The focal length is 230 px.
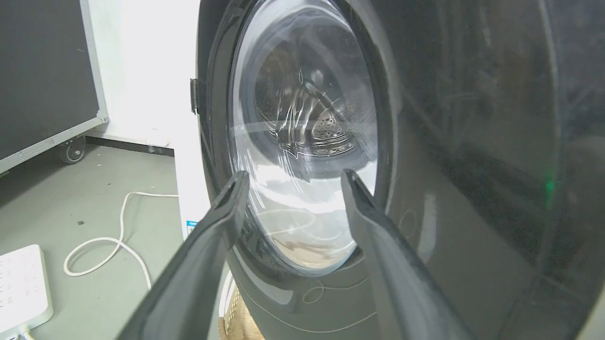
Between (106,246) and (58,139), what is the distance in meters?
0.517

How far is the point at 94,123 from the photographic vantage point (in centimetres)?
97.7

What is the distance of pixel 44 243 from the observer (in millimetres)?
616

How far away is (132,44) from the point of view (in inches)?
35.30

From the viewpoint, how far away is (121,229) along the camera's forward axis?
0.705m

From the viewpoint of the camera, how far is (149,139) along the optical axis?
1.073 meters

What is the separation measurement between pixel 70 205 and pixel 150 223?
0.994ft

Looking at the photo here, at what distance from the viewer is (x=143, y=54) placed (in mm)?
914

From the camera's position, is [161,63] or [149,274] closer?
[149,274]

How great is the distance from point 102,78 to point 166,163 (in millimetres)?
445

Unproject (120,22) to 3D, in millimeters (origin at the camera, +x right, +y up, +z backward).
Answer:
(-698, 558, -856)

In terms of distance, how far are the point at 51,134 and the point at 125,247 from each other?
1.813ft

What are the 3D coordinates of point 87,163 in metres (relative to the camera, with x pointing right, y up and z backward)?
(-0.933, 0.011, -0.981)

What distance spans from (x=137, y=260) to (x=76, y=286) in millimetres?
138

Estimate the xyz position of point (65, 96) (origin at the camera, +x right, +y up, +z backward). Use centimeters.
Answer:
(-87.6, 26.1, -81.9)

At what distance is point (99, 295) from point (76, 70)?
838mm

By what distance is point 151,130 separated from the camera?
1.048m

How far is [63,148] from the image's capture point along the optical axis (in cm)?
90.4

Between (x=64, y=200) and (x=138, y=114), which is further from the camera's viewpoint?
(x=138, y=114)

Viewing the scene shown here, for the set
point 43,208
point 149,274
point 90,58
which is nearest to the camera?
point 149,274

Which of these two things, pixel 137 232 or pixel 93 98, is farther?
pixel 93 98

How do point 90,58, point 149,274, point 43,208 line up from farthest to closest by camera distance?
point 90,58 > point 43,208 > point 149,274

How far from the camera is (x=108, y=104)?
101.3 centimetres
